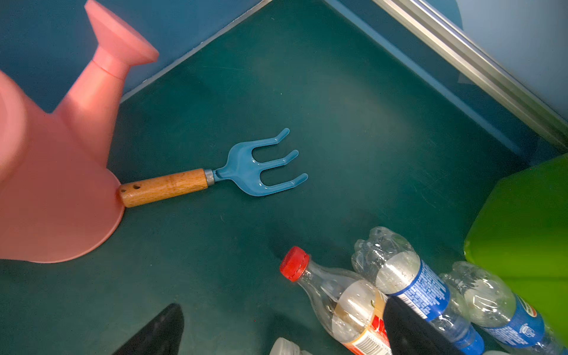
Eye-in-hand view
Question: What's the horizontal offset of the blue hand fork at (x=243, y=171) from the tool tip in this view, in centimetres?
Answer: 4.2 centimetres left.

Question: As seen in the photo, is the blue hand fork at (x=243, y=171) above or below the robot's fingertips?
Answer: Above.

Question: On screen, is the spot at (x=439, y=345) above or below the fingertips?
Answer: Below.

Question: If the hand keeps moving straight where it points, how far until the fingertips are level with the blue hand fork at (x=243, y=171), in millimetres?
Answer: 162 millimetres.

